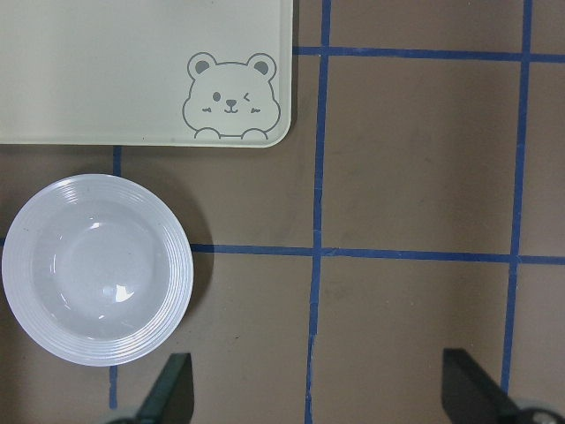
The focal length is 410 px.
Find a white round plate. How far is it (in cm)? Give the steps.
Pixel: (26, 266)
Endpoints: (97, 174), (97, 366)
Apparent size = 366 - 174 = 192 px
Real size ≈ 22.4 cm
Distance = focal length · real size / apparent size = 410 · 22.4 / 192 = 47.8 cm
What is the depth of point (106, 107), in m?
0.49
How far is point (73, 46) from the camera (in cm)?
48.6
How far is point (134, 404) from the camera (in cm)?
51.4
